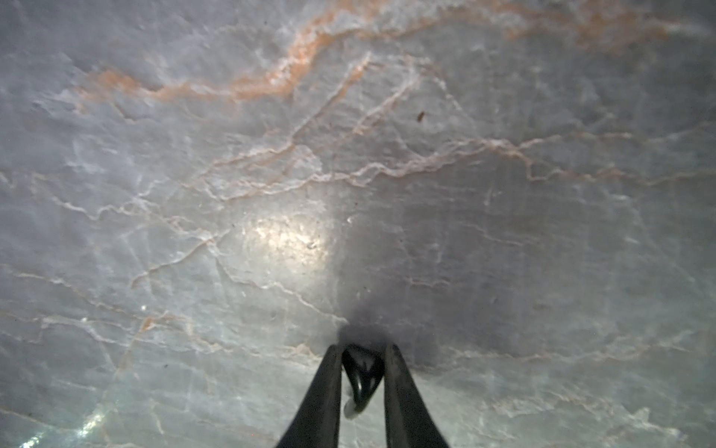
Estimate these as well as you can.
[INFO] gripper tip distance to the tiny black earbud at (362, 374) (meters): 0.005
